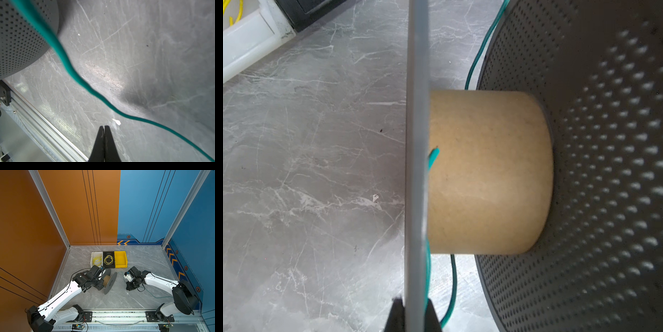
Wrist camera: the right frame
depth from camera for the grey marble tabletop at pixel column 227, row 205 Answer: About 8.5in.
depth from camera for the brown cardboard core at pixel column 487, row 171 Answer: About 4.0in.
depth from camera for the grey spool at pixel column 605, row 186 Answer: About 3.3in.
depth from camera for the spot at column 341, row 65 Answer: About 9.5in.
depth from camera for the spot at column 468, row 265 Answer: About 10.0in.
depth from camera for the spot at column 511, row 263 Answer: About 5.3in.
